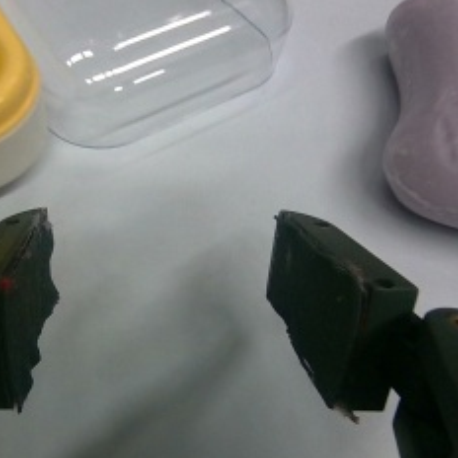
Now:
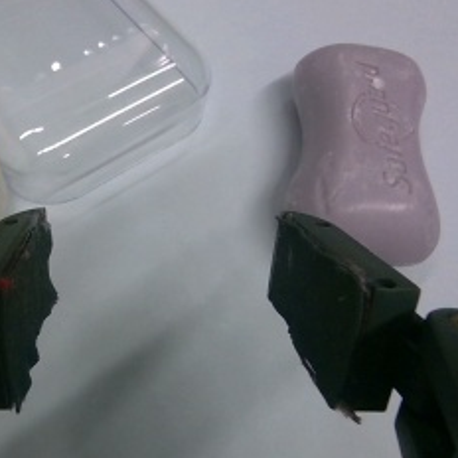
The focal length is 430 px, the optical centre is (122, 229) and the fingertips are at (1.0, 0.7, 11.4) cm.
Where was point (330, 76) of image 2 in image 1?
[444, 12]
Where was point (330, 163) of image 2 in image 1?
[454, 103]
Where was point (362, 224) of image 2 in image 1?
out of view
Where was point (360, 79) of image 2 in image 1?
out of view
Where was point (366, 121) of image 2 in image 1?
out of view
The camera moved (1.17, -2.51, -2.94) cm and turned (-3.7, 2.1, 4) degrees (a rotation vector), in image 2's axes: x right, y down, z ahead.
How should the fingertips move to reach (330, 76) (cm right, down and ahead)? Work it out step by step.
In image 1: (444, 12)
Lens distortion: small
Without the rotation = (444, 12) rotated by (3.7, -2.1, -4) degrees = (414, -40)
Shift in y = -40 - 76 = -116 px
Pixels from centre = -40 - 229 = -269 px
Depth = (focal length × move down - pixels from centre × move ahead) / shift = (430 × (-2.51) - (-269) × (-2.94)) / (-116) = (-1079.3 - 790.86) / (-116) = -1870.16 / (-116) = 16.1 cm
Right of the camera = (x - centre x) × depth / focal length = (330 - 122) × 16.1 / 430 = 7.8 cm
Down from the camera = (y - centre y) × depth / focal length = (76 - 229) × 16.1 / 430 = -5.7 cm
From the fingertips = (right, down, depth) - fingertips = (7.8, -5.7, 16.1) - (1.0, 0.7, 11.4) = (6.8, -6.4, 4.7) cm
Would closing now pinch that exact spot? no
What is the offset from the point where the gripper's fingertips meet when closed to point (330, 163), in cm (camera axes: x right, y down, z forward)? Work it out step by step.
In image 1: (454, 103)
Lens distortion: small
Without the rotation = (454, 103) rotated by (3.7, -2.1, -4) degrees = (426, 54)
Shift in y = 54 - 163 = -109 px
Pixels from centre = 54 - 229 = -175 px
Depth = (focal length × move down - pixels from centre × move ahead) / shift = (430 × (-2.51) - (-175) × (-2.94)) / (-109) = (-1079.3 - 514.5) / (-109) = -1593.8 / (-109) = 14.6 cm
Right of the camera = (x - centre x) × depth / focal length = (330 - 122) × 14.6 / 430 = 7.1 cm
Down from the camera = (y - centre y) × depth / focal length = (163 - 229) × 14.6 / 430 = -2.2 cm
From the fingertips = (right, down, depth) - fingertips = (7.1, -2.2, 14.6) - (1.0, 0.7, 11.4) = (6.1, -2.9, 3.2) cm
Would closing now pinch that exact spot? no
